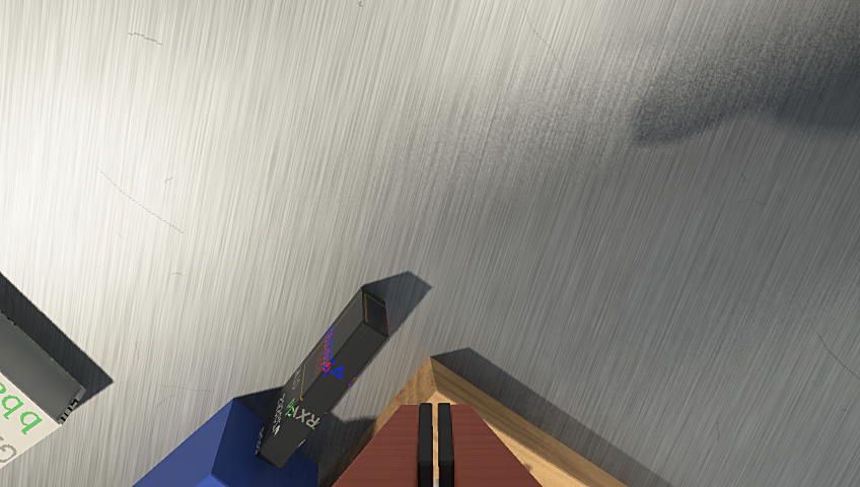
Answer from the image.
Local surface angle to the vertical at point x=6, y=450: 90°
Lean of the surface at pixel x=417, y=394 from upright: 0°
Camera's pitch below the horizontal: 70°
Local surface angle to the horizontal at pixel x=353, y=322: 89°
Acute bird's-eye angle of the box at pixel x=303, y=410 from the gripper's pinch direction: 51°
